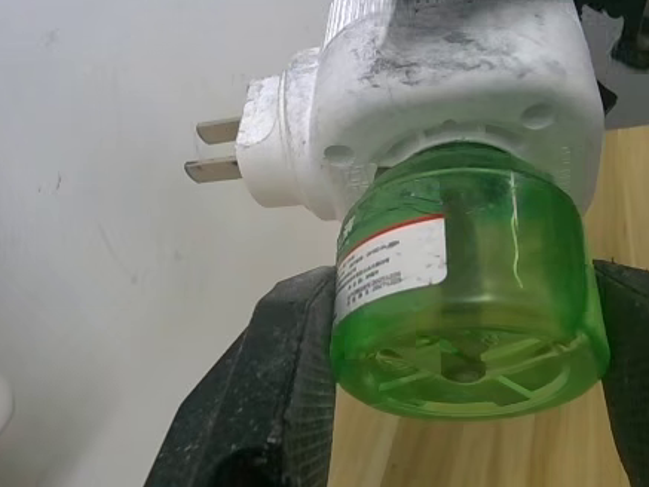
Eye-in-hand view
Query: Let's figure out how wide the green liquid bottle located at column 468, row 278 is.
[A] 2.1 inches
[B] 1.4 inches
Result: [B] 1.4 inches
Query: How far away from the viewer does the green liquid bottle located at column 468, row 278 sit?
[A] 6.3 inches
[B] 1.9 inches
[C] 2.9 inches
[D] 4.3 inches
Result: [C] 2.9 inches
